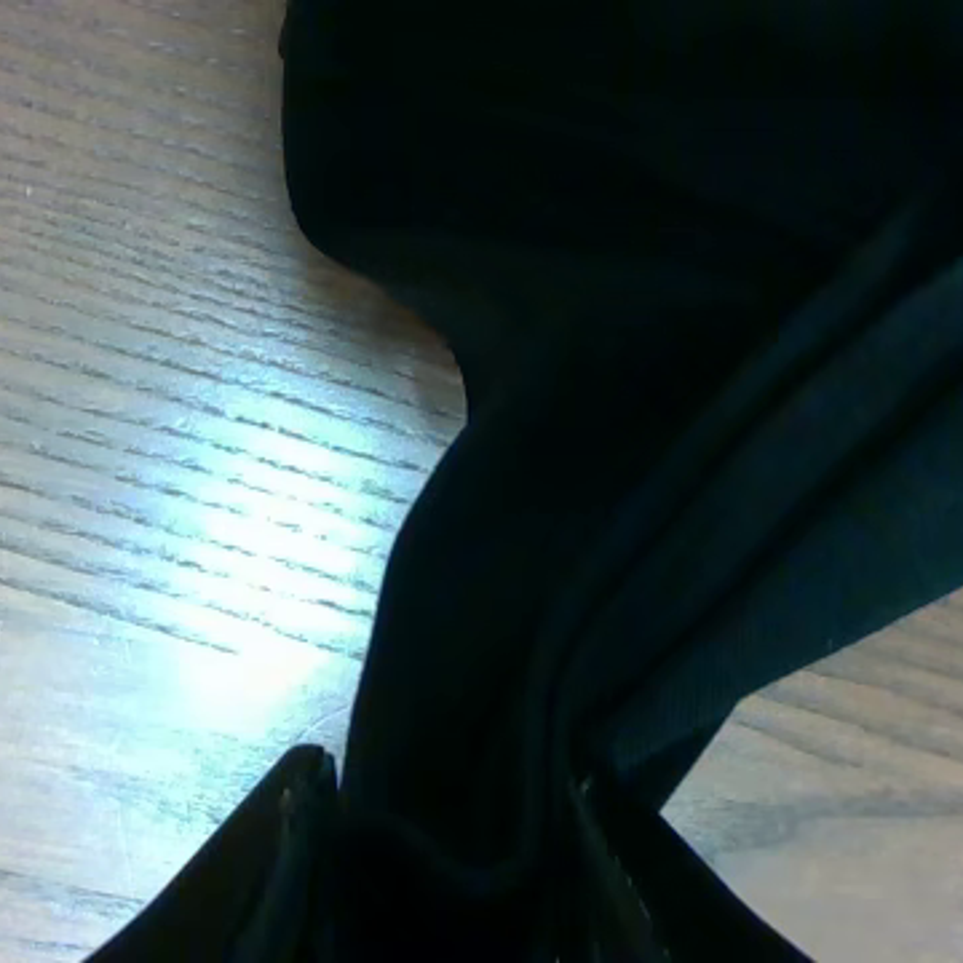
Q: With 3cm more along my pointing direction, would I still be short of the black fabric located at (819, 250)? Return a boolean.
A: True
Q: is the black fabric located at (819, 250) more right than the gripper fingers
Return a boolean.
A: True
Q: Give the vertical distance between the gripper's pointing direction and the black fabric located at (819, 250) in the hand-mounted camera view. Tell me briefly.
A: A correction of 4.3cm up.
